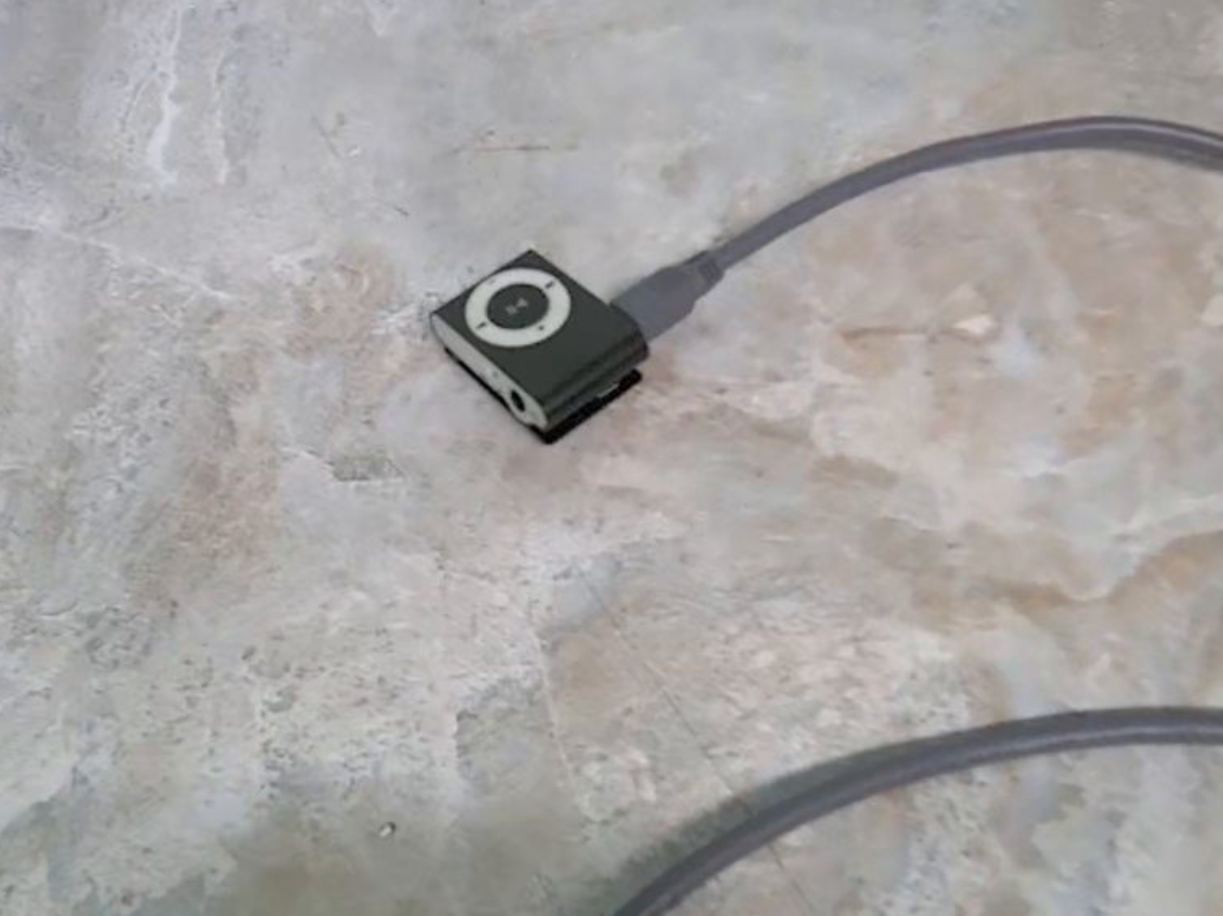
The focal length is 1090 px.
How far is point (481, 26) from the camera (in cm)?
31.3
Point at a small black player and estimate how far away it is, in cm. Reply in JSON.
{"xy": [525, 330], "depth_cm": 23.3}
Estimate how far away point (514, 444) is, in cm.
23.3
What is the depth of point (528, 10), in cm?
31.5
